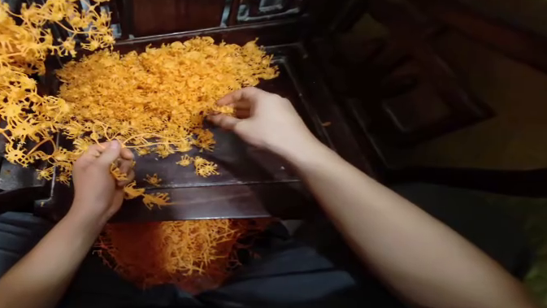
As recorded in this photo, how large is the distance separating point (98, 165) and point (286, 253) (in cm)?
31.1

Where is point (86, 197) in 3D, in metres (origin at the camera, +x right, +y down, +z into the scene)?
(-0.187, 0.065, 0.234)

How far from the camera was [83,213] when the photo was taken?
0.752 ft

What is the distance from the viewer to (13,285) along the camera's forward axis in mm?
176

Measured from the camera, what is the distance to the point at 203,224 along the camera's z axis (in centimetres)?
57.5

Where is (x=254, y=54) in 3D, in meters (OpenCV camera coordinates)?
(-0.037, -0.279, 0.623)

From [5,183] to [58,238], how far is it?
678 mm

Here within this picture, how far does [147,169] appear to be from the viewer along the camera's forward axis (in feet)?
1.453

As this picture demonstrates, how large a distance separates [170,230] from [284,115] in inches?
15.49

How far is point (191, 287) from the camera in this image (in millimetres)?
579

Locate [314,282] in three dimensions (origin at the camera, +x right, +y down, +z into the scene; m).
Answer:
(0.047, 0.218, 0.401)

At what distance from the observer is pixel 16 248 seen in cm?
22.7

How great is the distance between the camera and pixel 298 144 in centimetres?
33.7

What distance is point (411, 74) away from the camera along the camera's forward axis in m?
0.517

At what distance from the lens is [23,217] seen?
26.9 cm

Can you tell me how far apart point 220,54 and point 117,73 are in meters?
0.209
